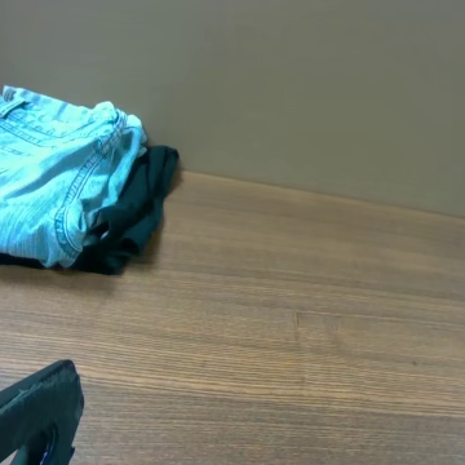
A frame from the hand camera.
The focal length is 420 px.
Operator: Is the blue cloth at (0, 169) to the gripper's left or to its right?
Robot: Left.
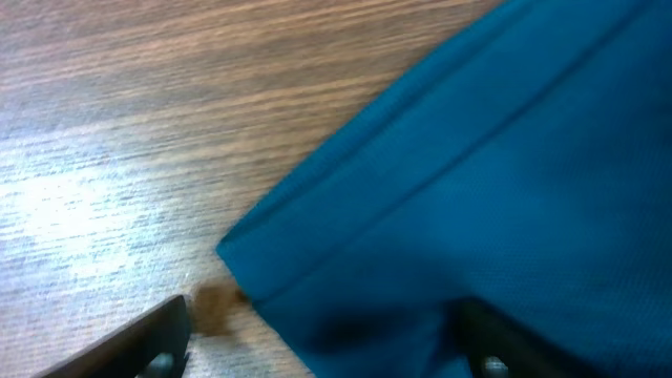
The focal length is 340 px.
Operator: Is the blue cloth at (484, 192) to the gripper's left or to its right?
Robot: Right.
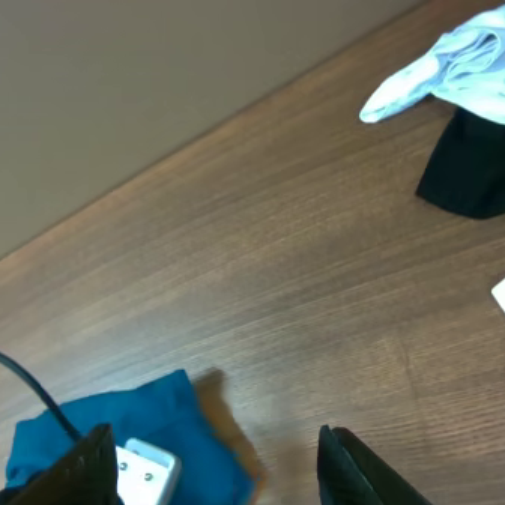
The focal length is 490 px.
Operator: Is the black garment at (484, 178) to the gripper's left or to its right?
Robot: Right.
